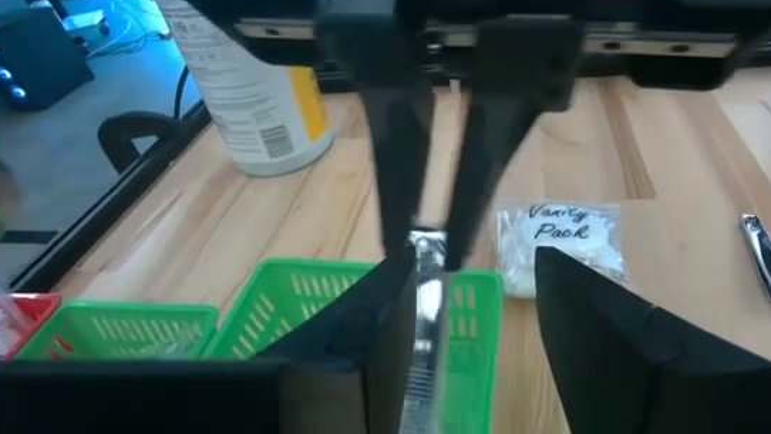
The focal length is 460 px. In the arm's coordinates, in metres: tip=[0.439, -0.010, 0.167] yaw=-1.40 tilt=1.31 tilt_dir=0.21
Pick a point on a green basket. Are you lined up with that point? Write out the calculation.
Green basket: at (94, 329)
Going straight down, the gripper lands: below the image
Error right in the image: about -0.246 m
Error up in the image: about 0.101 m
Image right, in the arm's axes = (cos(yaw), sin(yaw)) = (cos(-1.40), sin(-1.40)) = (0.170, -0.985)
Image up, in the arm's axes = (-sin(yaw), cos(yaw)) = (0.985, 0.170)
Move = error right * image right + error up * image up = -0.246 * (0.170, -0.985) + 0.101 * (0.985, 0.170) = (0.058, 0.259) m
Goal = tip + move = (0.439, -0.010) + (0.058, 0.259) = (0.497, 0.249) m
Length of the move = sqrt(0.058^2 + 0.259^2) = 0.265 m
Lined up (within 0.02 m)? 0.265 >= 0.02, so no
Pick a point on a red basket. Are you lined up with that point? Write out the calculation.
Red basket: at (37, 305)
Going straight down, the gripper lands: below the image
Error right in the image: about -0.280 m
Error up in the image: about 0.110 m
Image right, in the arm's axes = (cos(yaw), sin(yaw)) = (cos(-1.40), sin(-1.40)) = (0.170, -0.985)
Image up, in the arm's axes = (-sin(yaw), cos(yaw)) = (0.985, 0.170)
Move = error right * image right + error up * image up = -0.280 * (0.170, -0.985) + 0.110 * (0.985, 0.170) = (0.061, 0.295) m
Goal = tip + move = (0.439, -0.010) + (0.061, 0.295) = (0.500, 0.285) m
Length of the move = sqrt(0.061^2 + 0.295^2) = 0.301 m
Lined up (within 0.02 m)? 0.301 >= 0.02, so no
